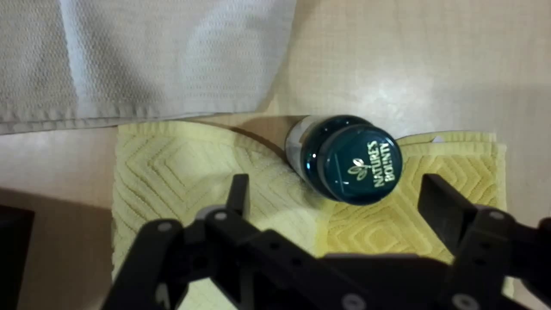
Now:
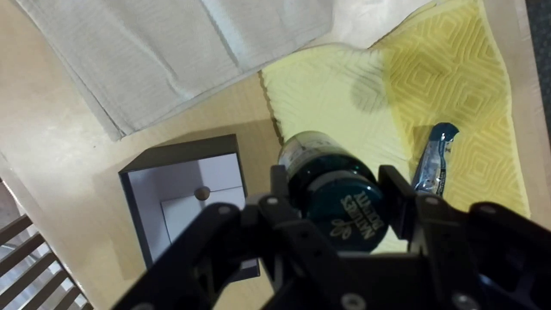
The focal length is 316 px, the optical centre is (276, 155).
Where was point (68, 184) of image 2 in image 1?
out of view
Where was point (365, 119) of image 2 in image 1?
hidden
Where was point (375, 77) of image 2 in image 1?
[304, 211]
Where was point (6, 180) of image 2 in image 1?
out of view
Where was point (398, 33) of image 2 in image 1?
hidden
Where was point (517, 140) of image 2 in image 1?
out of view
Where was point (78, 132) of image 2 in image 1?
out of view
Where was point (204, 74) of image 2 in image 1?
[7, 94]
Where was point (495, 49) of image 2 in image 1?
hidden
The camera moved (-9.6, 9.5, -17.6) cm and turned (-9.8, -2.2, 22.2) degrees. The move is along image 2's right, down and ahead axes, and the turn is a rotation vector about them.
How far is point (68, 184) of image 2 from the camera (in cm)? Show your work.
Match in image 1: out of view, so can't triangulate
Estimated depth ≈ 41.4 cm
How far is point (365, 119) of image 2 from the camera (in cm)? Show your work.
Match in image 1: hidden, so can't triangulate
Estimated depth ≈ 44.6 cm
